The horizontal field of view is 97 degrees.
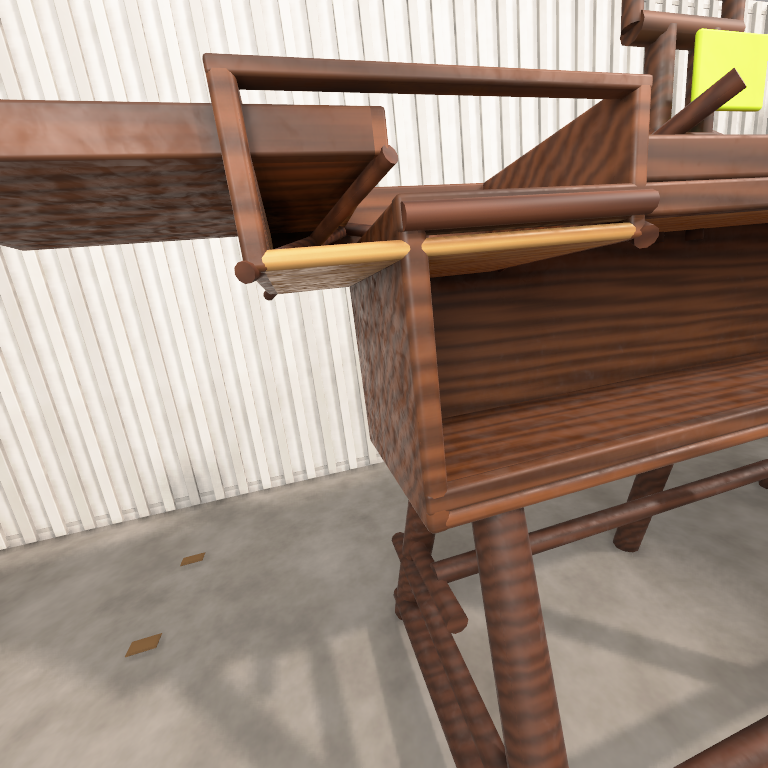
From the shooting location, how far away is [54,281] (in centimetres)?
176.7

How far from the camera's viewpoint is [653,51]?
36.38 inches

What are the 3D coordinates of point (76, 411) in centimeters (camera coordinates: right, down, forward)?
(-169.6, 15.2, 187.8)

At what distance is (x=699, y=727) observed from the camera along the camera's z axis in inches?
32.63

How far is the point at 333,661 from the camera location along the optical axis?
1091 mm

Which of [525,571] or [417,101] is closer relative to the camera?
[525,571]

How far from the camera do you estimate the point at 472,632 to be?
3.707 ft

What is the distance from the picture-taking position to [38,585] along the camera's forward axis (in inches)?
63.15

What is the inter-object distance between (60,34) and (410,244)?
2427 millimetres

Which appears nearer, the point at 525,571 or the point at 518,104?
the point at 525,571

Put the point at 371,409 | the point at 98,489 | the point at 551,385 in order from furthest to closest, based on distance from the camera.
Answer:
the point at 98,489 → the point at 551,385 → the point at 371,409

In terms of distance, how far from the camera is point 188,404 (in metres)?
2.041

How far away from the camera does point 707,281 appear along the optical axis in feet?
3.688

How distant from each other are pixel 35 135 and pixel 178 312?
5.813ft

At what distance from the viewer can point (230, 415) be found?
2091mm

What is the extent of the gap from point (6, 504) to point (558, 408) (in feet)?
9.251

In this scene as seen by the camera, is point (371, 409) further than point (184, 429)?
No

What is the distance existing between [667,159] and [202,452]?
235.8cm

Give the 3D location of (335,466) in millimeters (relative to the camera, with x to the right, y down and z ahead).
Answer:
(-332, 564, 2329)

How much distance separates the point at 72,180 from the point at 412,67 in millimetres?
424

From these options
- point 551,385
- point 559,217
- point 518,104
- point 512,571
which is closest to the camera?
point 559,217

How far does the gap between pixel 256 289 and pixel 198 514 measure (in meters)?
1.390

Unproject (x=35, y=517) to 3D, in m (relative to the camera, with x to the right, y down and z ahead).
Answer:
(-1.990, 0.762, 1.944)
